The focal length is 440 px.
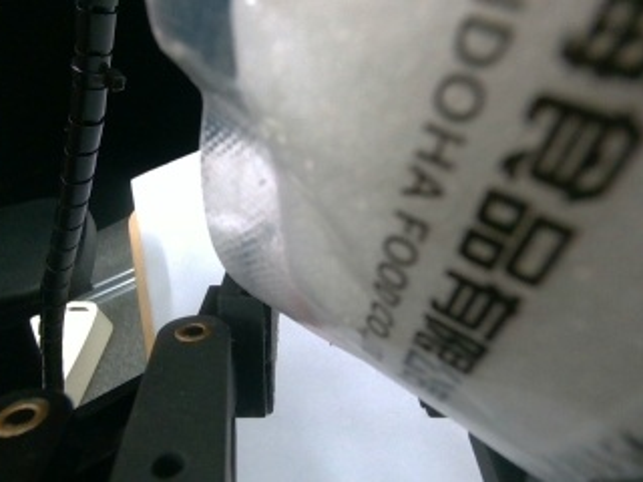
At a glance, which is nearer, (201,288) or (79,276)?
(79,276)

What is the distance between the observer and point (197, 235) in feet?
1.03

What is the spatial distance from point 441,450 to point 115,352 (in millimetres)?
1132

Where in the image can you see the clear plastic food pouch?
(497, 201)

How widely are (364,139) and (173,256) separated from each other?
0.28 metres

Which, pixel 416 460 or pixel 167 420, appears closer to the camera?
pixel 167 420

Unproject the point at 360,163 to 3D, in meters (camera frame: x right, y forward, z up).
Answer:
(0.004, 0.050, 0.009)

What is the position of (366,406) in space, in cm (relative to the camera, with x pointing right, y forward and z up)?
(2.1, 21.0, -7.9)

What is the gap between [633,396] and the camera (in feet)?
0.17

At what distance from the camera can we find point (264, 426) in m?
0.21

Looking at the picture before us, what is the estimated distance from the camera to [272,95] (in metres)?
0.05

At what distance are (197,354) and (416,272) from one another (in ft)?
0.13

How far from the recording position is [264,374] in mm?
89

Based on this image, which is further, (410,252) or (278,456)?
(278,456)

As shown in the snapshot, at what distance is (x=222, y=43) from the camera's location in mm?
54

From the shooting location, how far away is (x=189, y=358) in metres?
0.07

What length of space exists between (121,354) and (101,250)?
1.437 feet

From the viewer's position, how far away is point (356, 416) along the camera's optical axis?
20.8 centimetres
